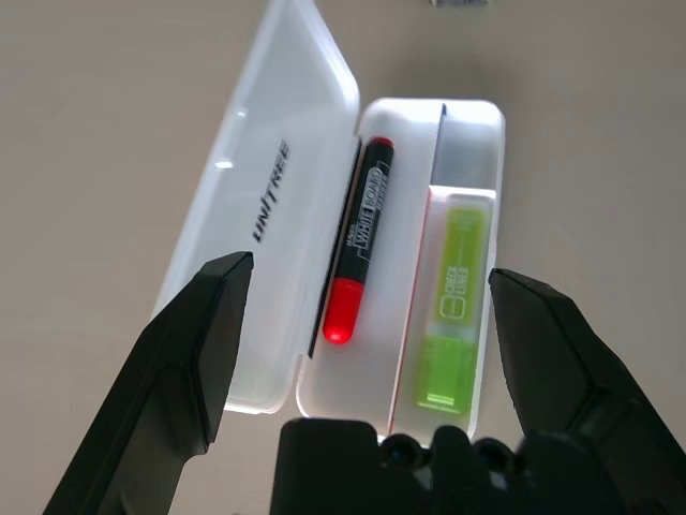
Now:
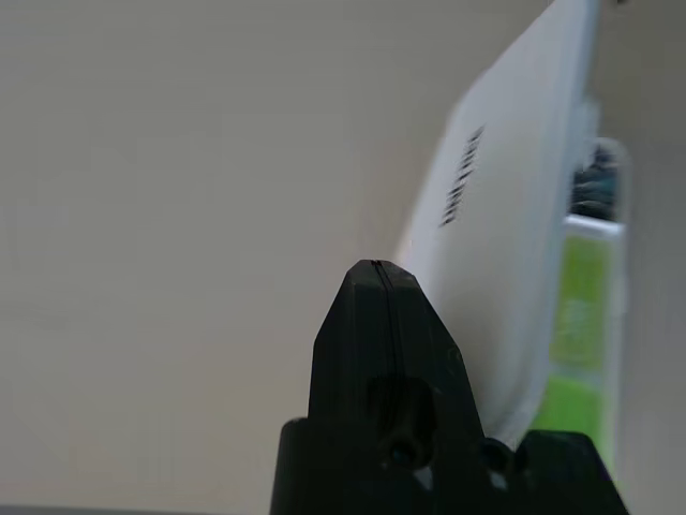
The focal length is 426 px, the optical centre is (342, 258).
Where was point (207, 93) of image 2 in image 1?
[130, 115]
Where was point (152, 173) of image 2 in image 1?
[98, 210]
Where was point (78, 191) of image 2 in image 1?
[38, 240]
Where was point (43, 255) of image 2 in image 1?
[25, 307]
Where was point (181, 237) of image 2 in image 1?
[137, 270]
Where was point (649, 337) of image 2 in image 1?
hidden
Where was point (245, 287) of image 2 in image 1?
hidden
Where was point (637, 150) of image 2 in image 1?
[519, 113]
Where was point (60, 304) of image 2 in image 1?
[51, 349]
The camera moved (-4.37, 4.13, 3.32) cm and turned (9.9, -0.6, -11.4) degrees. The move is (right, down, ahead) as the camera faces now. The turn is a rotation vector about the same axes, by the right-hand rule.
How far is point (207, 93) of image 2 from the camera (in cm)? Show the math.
Same point in image 1: (130, 115)
Lens distortion: small
With the camera's turn undone = (130, 115) rotated by (-9.9, 0.6, 11.4) degrees = (169, 157)
Disparity in y = 157 - 93 = 64 px
Pixels from centre = 157 - 258 = -101 px
Depth = (focal length * move down - pixels from centre * move ahead) / disparity = (426 * 4.13 - (-101) * 3.32) / 64 = (1759.38 - (-335.32)) / 64 = 2094.7 / 64 = 32.7 cm
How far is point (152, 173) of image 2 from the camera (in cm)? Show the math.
Same point in image 1: (98, 210)
Lens distortion: small
With the camera's turn undone = (98, 210) rotated by (-9.9, 0.6, 11.4) degrees = (114, 237)
Disparity in y = 237 - 173 = 64 px
Pixels from centre = 237 - 258 = -21 px
Depth = (focal length * move down - pixels from centre * move ahead) / disparity = (426 * 4.13 - (-21) * 3.32) / 64 = (1759.38 - (-69.72)) / 64 = 1829.1 / 64 = 28.6 cm
